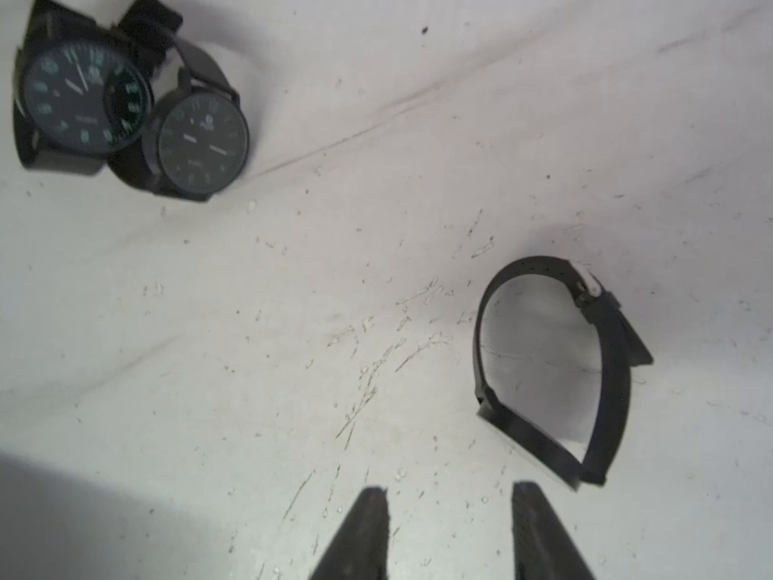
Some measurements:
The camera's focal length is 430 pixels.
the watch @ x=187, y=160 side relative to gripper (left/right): left
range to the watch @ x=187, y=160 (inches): 7
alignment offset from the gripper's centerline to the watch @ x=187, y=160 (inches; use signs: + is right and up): [-4, 2]
